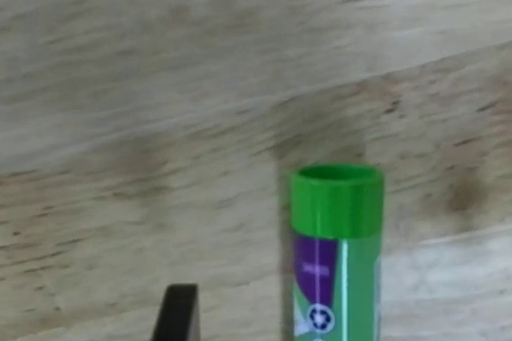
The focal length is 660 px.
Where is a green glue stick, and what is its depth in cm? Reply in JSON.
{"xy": [339, 189], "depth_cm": 17.2}
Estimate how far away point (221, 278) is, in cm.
20.6
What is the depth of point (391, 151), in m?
0.194
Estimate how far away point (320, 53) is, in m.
0.186
